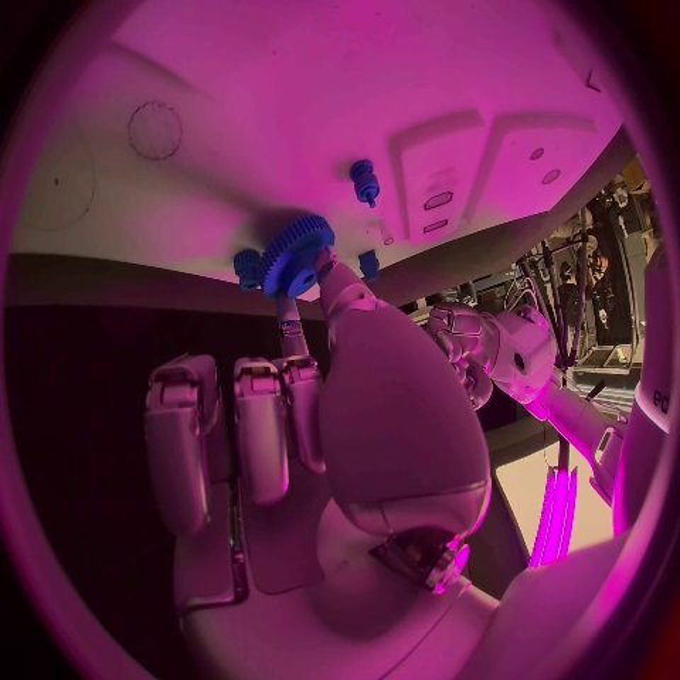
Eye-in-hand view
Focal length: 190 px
Between the toothed blue gear at <295, 255> and the surface at <371, 240>, the one that comes first in depth is the toothed blue gear at <295, 255>.
In this image, the depth of the surface at <367, 247> is roughly 18 cm.
The surface at <223, 214> sits 9 cm from the camera.
